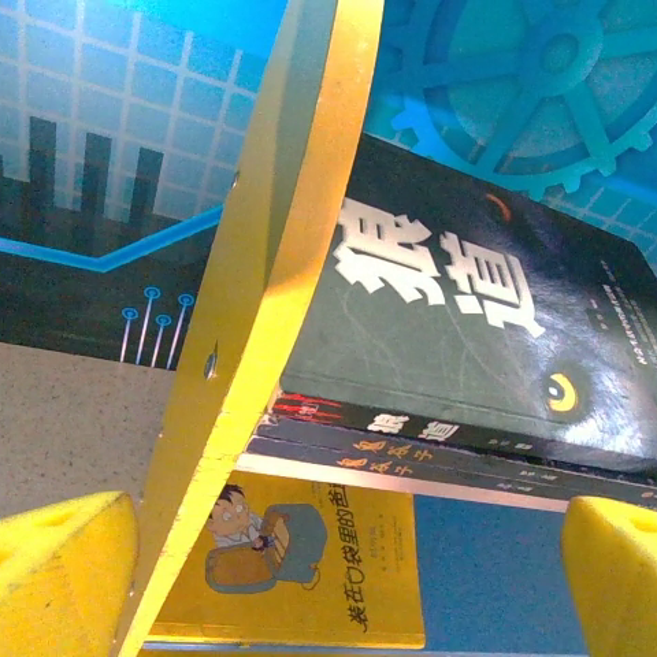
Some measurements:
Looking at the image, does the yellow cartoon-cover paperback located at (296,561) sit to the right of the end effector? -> no
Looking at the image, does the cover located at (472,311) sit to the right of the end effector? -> yes
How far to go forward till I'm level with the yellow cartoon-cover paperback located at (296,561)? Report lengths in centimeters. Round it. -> roughly 22 cm
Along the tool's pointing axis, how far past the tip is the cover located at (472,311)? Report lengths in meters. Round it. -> roughly 0.12 m
